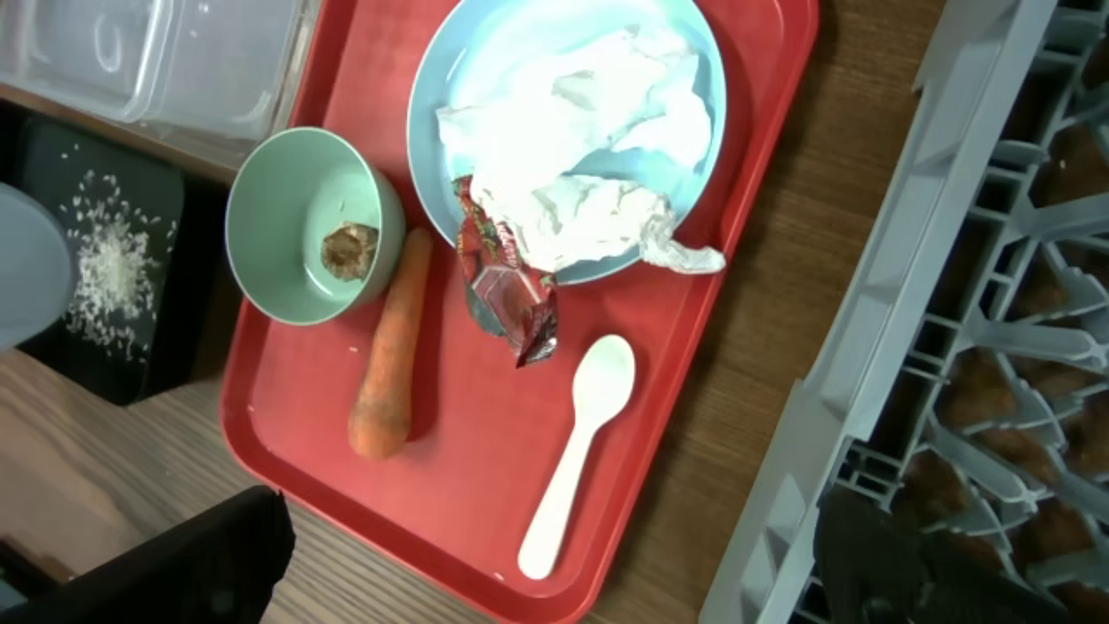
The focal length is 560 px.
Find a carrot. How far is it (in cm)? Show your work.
Pixel: (383, 406)
Edges: (370, 458), (427, 231)
Apparent size = sqrt((427 - 370)^2 + (458 - 231)^2) = 234 px
Actual size: about 14.3 cm
Distance = focal length * actual size / apparent size = 560 * 14.3 / 234 = 34.2 cm
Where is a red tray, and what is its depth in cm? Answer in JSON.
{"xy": [437, 503], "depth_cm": 36.7}
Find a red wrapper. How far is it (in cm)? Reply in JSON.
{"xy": [510, 286], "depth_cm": 31.1}
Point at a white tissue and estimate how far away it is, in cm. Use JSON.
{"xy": [595, 97], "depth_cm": 28.4}
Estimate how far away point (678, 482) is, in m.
0.32
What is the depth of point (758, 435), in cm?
30.5
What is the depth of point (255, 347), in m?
0.41
